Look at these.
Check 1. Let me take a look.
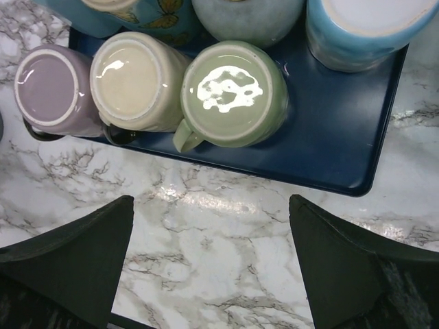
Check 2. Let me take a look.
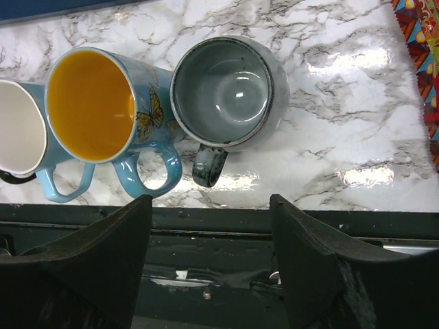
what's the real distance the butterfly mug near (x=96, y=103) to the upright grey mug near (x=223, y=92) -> 0.121 meters
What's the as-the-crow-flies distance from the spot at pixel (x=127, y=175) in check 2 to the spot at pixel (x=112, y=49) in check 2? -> 0.180 meters
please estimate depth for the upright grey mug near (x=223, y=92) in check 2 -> 0.278 meters
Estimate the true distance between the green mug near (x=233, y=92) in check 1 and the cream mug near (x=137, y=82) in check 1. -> 0.085 meters
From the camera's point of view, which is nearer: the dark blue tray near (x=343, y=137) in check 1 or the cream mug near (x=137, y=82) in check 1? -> the cream mug
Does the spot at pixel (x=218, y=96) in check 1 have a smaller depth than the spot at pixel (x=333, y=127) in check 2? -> yes
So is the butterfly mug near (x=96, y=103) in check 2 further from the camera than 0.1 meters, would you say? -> yes
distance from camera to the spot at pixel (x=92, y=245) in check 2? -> 0.081 meters
